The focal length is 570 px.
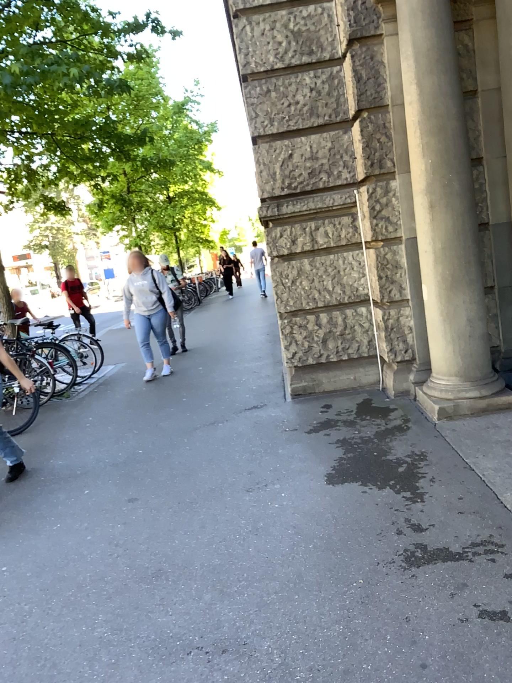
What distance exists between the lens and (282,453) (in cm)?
391

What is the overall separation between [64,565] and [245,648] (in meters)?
1.21

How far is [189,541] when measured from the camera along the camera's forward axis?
2900mm

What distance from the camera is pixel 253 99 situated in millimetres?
4781

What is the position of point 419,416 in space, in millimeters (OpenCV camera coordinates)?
(1188, 564, 4195)

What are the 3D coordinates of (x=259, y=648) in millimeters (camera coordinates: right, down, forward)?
(6, 1120, 2070)

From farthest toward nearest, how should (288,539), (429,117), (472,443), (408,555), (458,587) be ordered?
(429,117) > (472,443) > (288,539) > (408,555) > (458,587)

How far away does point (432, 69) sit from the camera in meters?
3.77

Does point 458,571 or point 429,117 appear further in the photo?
point 429,117

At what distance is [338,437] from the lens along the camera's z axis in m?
4.04

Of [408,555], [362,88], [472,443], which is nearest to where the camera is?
[408,555]

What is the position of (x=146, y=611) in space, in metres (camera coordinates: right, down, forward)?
(-0.46, 1.14, 2.39)

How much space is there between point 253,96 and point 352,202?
1.22m

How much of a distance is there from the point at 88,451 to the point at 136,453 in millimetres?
485

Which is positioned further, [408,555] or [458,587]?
[408,555]

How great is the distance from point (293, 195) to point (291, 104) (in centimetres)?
74

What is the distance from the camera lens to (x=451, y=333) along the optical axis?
4.09m

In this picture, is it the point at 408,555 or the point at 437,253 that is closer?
the point at 408,555

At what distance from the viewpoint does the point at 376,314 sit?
4812 millimetres

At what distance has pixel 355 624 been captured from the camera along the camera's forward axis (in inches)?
82.9

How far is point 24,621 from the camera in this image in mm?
2465

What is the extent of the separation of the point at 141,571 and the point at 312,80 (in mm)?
3939

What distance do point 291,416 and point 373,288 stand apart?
1273mm
